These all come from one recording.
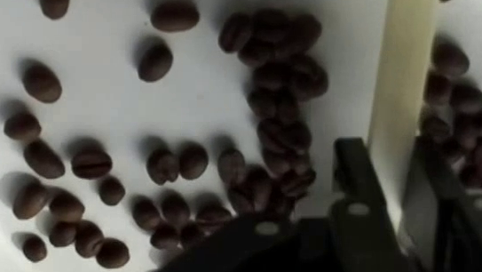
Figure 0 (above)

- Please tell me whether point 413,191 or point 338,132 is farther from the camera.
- point 338,132
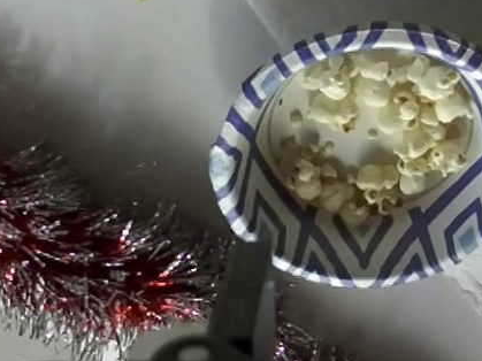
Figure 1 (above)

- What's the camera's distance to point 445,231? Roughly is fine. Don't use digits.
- four hundred millimetres
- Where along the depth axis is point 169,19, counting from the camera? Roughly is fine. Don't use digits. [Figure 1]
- three hundred seventy-five millimetres
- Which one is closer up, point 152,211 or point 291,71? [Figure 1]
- point 291,71
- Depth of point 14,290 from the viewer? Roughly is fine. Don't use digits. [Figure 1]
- four hundred twenty millimetres
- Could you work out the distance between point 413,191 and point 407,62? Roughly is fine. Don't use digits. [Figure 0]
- thirty-two millimetres
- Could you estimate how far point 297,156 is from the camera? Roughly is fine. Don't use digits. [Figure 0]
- one hundred eighty-eight millimetres
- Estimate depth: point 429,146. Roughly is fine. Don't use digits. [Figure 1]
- three hundred ninety millimetres
